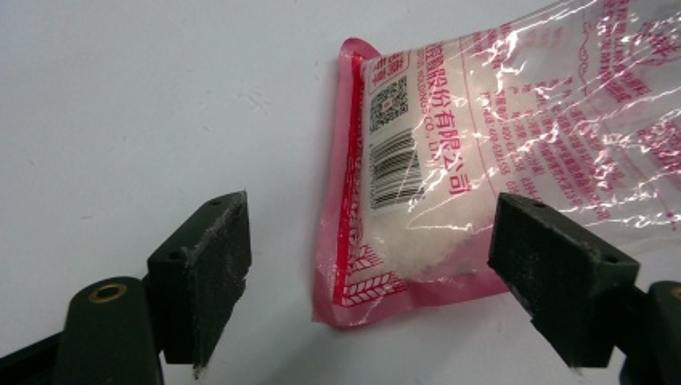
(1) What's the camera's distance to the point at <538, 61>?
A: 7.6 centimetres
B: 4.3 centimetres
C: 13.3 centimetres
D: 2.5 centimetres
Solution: C
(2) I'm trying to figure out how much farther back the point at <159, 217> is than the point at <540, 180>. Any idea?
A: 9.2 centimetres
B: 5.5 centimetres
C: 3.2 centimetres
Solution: C
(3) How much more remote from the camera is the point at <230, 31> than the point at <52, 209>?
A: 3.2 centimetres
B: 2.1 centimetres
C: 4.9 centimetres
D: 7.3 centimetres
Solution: D
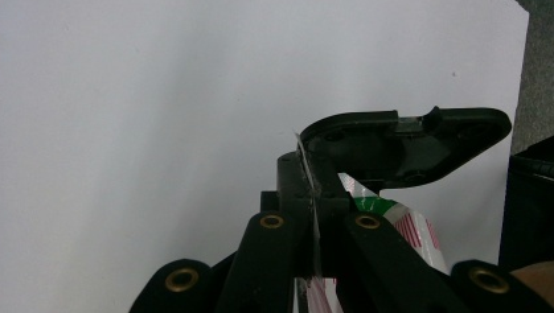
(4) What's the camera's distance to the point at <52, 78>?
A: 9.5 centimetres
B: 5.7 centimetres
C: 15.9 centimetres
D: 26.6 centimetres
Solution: D
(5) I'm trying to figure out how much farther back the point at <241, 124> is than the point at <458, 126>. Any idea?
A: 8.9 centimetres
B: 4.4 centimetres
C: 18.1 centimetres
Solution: C
